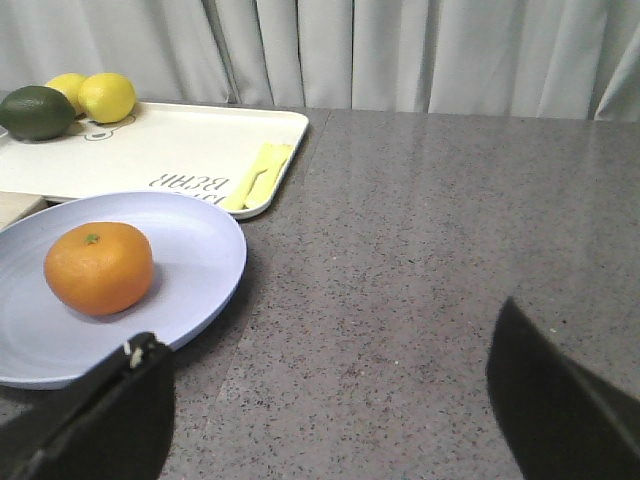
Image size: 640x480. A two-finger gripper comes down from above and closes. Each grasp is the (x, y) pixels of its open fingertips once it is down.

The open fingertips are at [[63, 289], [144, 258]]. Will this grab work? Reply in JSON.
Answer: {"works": false, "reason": "too_narrow"}

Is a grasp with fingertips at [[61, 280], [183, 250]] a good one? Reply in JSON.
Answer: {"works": false, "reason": "finger_hits_object"}

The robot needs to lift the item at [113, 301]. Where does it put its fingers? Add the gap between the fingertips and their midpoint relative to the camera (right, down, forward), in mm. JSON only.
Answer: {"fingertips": [[38, 281], [164, 265]], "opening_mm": 90, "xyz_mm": [-162, 34, 374]}

